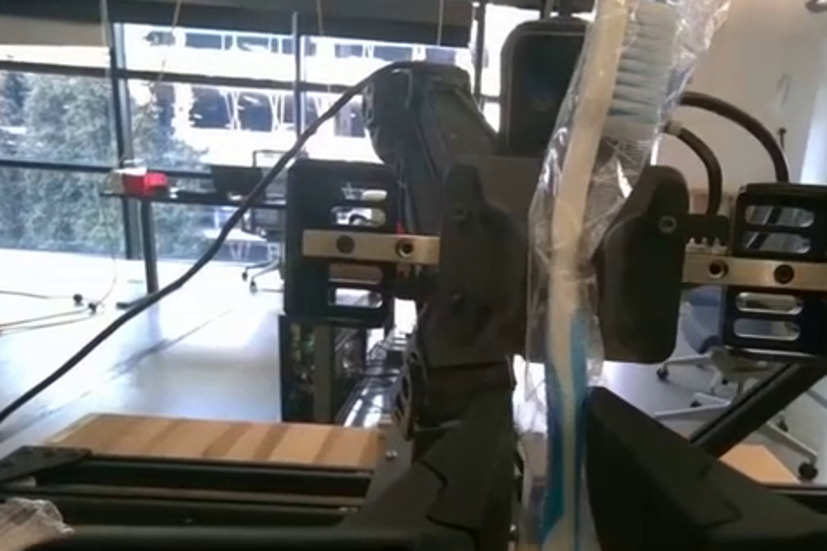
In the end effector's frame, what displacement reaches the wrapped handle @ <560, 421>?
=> right by 0.1 centimetres, down by 0.1 centimetres, back by 0.5 centimetres
